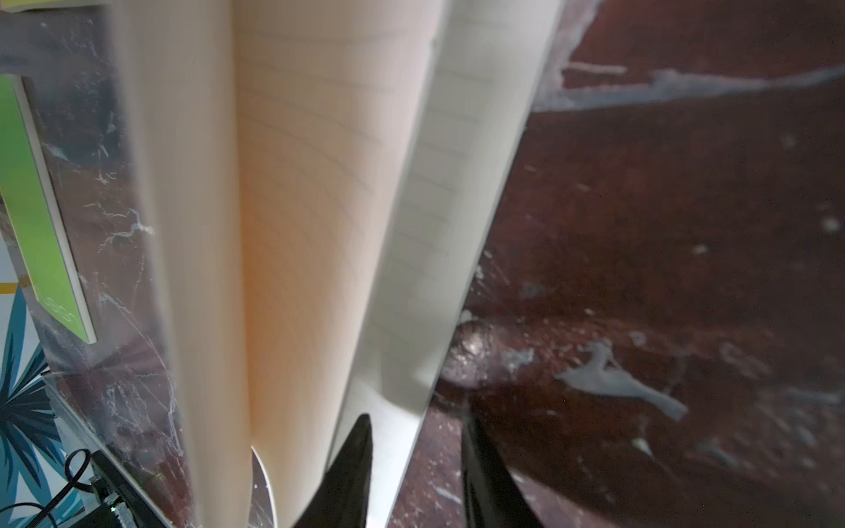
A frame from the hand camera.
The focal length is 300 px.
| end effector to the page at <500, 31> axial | 0.7 in |
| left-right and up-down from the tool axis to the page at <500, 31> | Right by 0.7 in, up by 4.0 in |
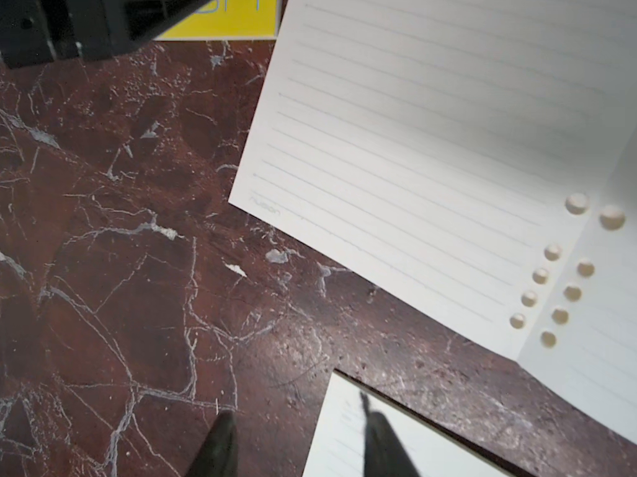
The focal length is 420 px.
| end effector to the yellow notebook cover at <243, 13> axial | 6.3 in |
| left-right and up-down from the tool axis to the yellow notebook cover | Left by 1.1 in, up by 2.8 in |
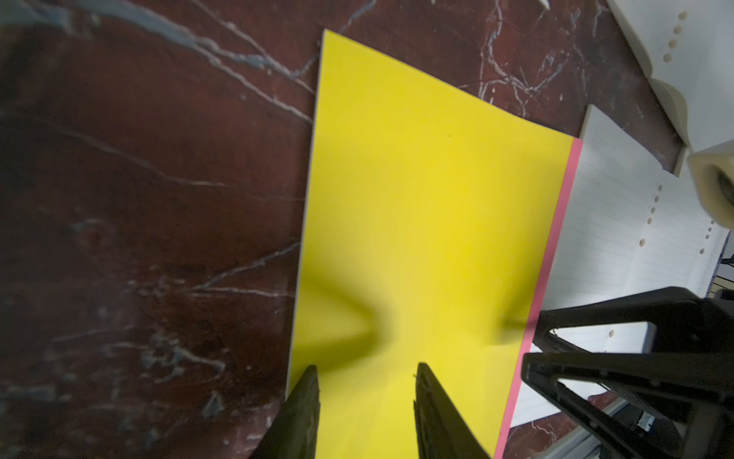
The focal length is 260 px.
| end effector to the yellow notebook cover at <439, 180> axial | 1.8 in |
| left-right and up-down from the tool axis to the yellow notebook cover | Right by 1.3 in, up by 2.2 in |
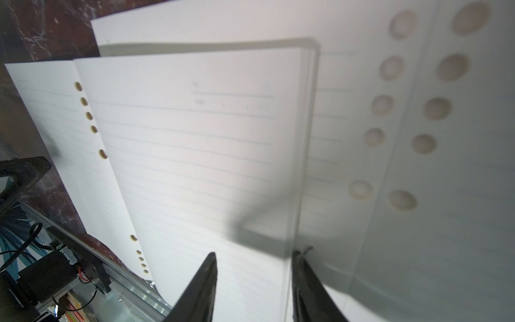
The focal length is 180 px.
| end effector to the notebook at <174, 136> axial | 0.9 in |
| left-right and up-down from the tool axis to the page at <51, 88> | Left by 6.4 in, up by 2.8 in |
